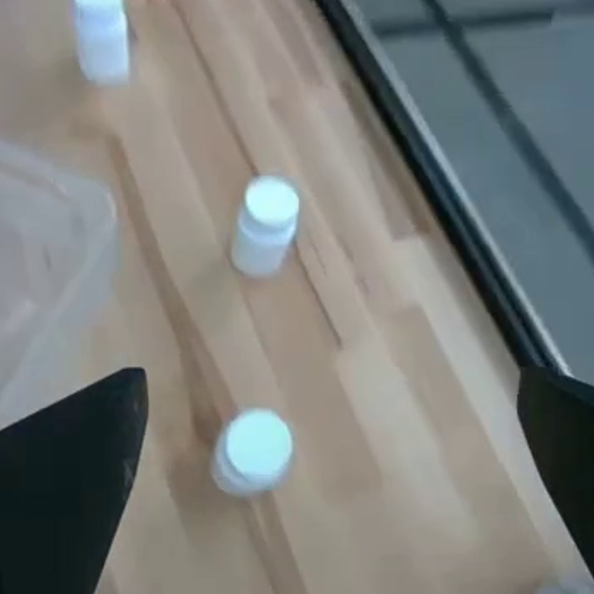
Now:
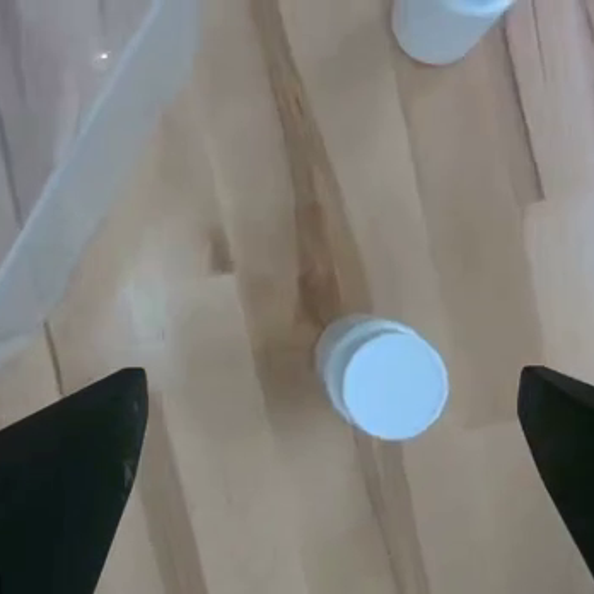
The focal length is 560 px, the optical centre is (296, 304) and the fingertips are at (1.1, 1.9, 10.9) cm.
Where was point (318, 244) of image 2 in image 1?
[202, 390]
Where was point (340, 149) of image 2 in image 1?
[210, 332]
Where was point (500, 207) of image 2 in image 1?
[318, 355]
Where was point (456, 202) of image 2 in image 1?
[289, 355]
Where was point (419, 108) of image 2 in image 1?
[256, 304]
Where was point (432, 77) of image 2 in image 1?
[260, 284]
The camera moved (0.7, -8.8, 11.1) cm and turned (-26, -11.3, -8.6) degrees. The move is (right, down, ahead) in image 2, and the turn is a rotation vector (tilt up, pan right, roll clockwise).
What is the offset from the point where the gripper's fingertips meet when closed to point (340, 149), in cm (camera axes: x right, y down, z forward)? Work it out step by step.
Same point in image 1: (210, 332)
Lens distortion: small
With the camera's turn undone = (210, 332) rotated by (26, 11.3, 8.6) degrees = (337, 60)
Shift in y = 60 - 149 = -89 px
Pixels from centre = 60 - 304 = -244 px
Depth = (focal length × move down - pixels from centre × move ahead) / shift = (560 × (-8.8) - (-244) × 11.1) / (-89) = (-4928 - (-2708.4)) / (-89) = -2219.6 / (-89) = 24.9 cm
Right of the camera = (x - centre x) × depth / focal length = (340 - 296) × 24.9 / 560 = 2.0 cm
Down from the camera = (y - centre y) × depth / focal length = (149 - 304) × 24.9 / 560 = -6.9 cm
From the fingertips = (right, down, depth) - fingertips = (2.0, -6.9, 24.9) - (1.1, 1.9, 10.9) = (0.9, -8.8, 14.0) cm
Would closing now pinch that exact spot? no
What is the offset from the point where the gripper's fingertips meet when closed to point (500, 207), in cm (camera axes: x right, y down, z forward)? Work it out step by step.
Same point in image 1: (318, 355)
Lens distortion: small
With the camera's turn undone = (318, 355) rotated by (26, 11.3, 8.6) degrees = (450, 101)
Shift in y = 101 - 207 = -106 px
Pixels from centre = 101 - 304 = -203 px
Depth = (focal length × move down - pixels from centre × move ahead) / shift = (560 × (-8.8) - (-203) × 11.1) / (-106) = (-4928 - (-2253.3)) / (-106) = -2674.7 / (-106) = 25.2 cm
Right of the camera = (x - centre x) × depth / focal length = (500 - 296) × 25.2 / 560 = 9.2 cm
Down from the camera = (y - centre y) × depth / focal length = (207 - 304) × 25.2 / 560 = -4.4 cm
From the fingertips = (right, down, depth) - fingertips = (9.2, -4.4, 25.2) - (1.1, 1.9, 10.9) = (8.1, -6.3, 14.3) cm
Would closing now pinch that exact spot? no
